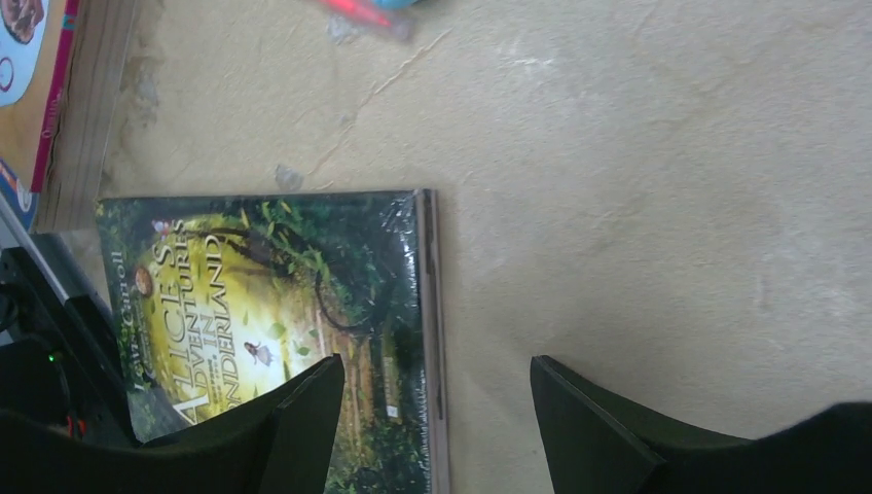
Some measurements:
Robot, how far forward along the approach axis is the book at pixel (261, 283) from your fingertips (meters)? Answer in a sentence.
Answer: Along the gripper's pointing direction, the book at pixel (261, 283) lies ahead of the fingertips by 0.051 meters.
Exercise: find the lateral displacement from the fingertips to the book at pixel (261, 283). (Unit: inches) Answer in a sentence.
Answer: Taken left-right from the claw, the book at pixel (261, 283) is located 3.0 inches left.
